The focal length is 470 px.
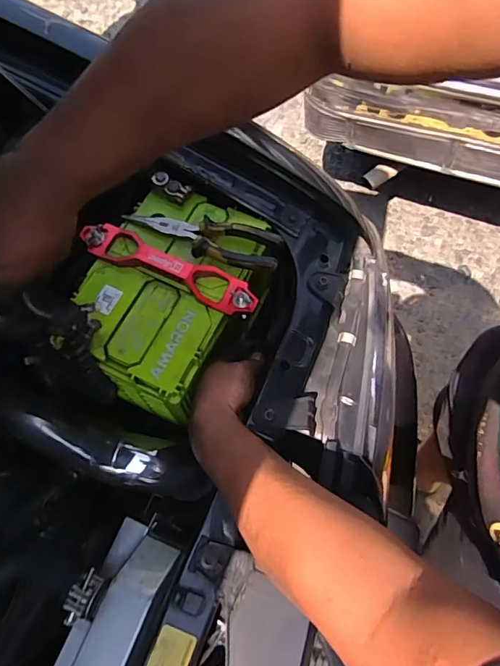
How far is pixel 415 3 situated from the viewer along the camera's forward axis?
8.46 inches

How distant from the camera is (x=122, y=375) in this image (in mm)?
522

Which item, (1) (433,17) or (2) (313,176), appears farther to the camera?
(2) (313,176)

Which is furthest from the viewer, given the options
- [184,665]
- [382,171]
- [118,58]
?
[382,171]

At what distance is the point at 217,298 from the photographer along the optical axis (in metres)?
0.548

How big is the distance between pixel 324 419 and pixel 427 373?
1.033m

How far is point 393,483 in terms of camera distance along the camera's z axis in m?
0.734

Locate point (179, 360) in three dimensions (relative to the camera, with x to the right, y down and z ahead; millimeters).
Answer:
(-77, 29, 517)

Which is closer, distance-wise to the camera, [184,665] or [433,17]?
[433,17]

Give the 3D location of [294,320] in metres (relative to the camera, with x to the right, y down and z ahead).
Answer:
(0.052, -0.015, 0.556)

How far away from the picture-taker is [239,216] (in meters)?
0.586

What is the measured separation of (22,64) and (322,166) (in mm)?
1382

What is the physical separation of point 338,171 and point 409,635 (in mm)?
1742

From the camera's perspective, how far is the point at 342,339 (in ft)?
1.869

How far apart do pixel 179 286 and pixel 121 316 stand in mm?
74

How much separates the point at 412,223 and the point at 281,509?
5.097ft

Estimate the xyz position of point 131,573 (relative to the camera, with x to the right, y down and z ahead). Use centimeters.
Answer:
(-12.0, 24.3, 48.5)

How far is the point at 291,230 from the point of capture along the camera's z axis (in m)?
0.586

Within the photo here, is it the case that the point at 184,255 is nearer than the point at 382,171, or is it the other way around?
the point at 184,255

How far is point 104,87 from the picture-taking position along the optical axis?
0.298 meters

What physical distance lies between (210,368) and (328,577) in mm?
274

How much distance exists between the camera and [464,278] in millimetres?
1605

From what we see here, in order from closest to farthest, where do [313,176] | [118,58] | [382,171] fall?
[118,58], [313,176], [382,171]
